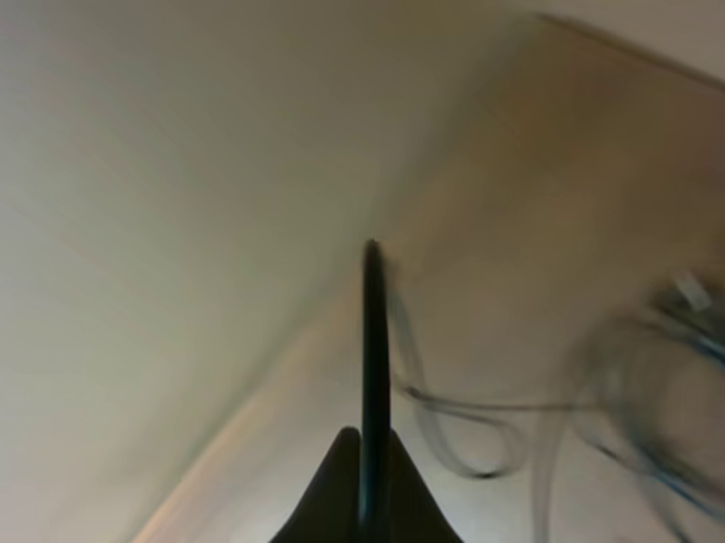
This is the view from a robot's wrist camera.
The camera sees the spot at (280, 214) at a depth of 51 centimetres.
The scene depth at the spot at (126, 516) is 76 centimetres.
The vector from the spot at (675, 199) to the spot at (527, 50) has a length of 22 centimetres.
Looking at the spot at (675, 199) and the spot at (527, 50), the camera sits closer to the spot at (675, 199).
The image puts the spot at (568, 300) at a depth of 39 centimetres.
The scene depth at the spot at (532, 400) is 39 centimetres.
